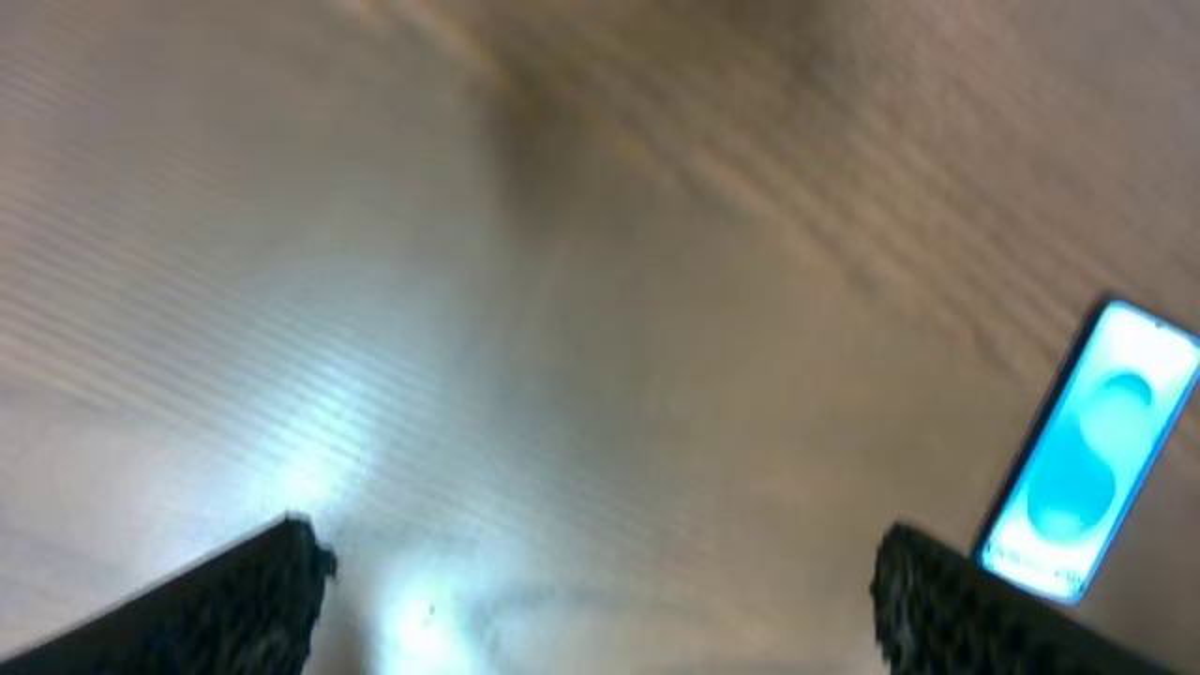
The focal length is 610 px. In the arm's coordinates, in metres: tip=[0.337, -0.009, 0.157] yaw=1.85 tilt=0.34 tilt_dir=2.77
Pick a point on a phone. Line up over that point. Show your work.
Phone: pixel (1107, 419)
Spot straight below the gripper: (519, 346)
Gap right in the picture: about 0.306 m
Gap up in the picture: about -0.046 m
Picture right, in the arm's axes = (cos(yaw), sin(yaw)) = (cos(1.85), sin(1.85)) = (-0.276, 0.961)
Picture up, in the arm's axes = (-sin(yaw), cos(yaw)) = (-0.961, -0.276)
Move = gap right * picture right + gap up * picture up = 0.306 * (-0.276, 0.961) + (-0.046) * (-0.961, -0.276) = (-0.040, 0.307) m
Target = tip + move = (0.337, -0.009) + (-0.040, 0.307) = (0.297, 0.298) m
Distance to move = sqrt((-0.040)^2 + 0.307^2) = 0.310 m
Already lined up (within 0.02 m)? 0.310 >= 0.02, so no
